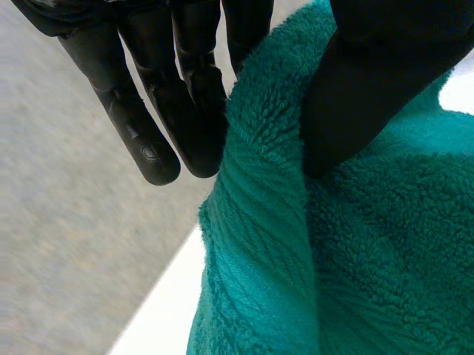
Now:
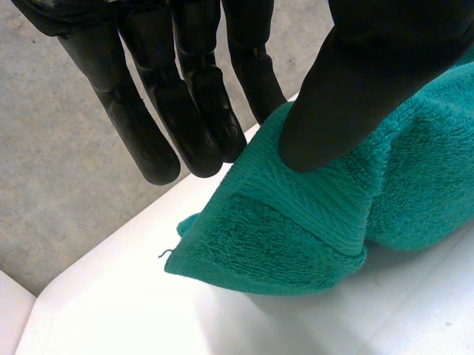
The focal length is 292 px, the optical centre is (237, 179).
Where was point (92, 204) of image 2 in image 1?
[100, 302]
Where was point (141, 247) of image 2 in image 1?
[157, 341]
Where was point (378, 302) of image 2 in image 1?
out of view
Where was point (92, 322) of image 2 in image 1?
out of view
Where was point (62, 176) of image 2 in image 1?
[61, 286]
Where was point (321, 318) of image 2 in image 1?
out of view
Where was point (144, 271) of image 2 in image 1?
out of view
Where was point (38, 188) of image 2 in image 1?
[40, 306]
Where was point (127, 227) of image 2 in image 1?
[141, 314]
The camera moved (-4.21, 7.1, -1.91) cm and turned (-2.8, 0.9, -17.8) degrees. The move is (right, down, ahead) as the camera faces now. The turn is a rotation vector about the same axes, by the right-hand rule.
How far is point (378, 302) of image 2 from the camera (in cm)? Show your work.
In image 1: out of view, so can't triangulate
Estimated depth ≈ 20.2 cm
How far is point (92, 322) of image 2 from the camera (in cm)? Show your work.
In image 1: out of view, so can't triangulate
Estimated depth ≈ 38.2 cm
